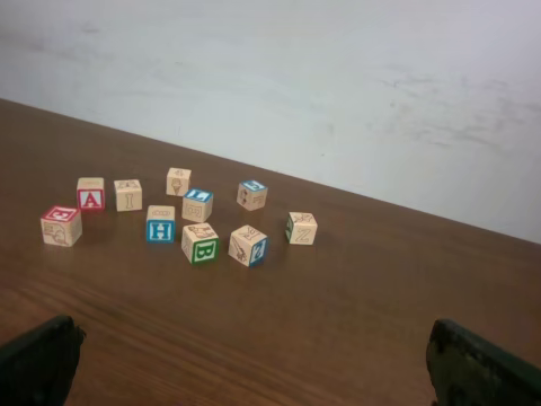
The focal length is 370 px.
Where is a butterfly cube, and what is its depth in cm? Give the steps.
Location: (201, 240)
Edge pixels: (181, 246), (218, 240)
Apparent size = sqrt((218 - 181)**2 + (246 - 240)**2) = 37 px
Physical size ~ 4.1 cm
Depth = focal length * physical size / apparent size = 370 * 4.1 / 37 = 41.0 cm
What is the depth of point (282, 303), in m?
0.36
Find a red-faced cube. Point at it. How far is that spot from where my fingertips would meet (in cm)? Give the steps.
Where the fingertips would meet: at (250, 336), depth ~ 9.5 cm
Red-faced cube: at (90, 185), depth ~ 44.6 cm
Forward = object depth - fingertip depth = 44.6 - 9.5 = 35.1 cm
Right of the fingertips ~ -19.7 cm
Down from the fingertips ~ -5.5 cm
Distance = sqrt(forward**2 + right**2 + down**2) = sqrt(35.1**2 + (-19.7)**2 + (-5.5)**2) = 40.6 cm
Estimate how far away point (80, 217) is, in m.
0.40
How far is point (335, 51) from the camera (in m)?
0.54
